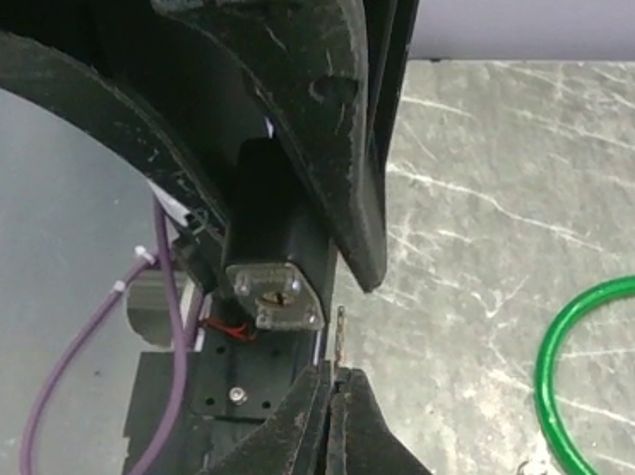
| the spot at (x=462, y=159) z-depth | 62 centimeters |
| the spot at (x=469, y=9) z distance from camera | 67 centimeters |
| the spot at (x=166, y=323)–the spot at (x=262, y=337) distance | 7 centimeters |
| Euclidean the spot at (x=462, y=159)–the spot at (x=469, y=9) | 15 centimeters |
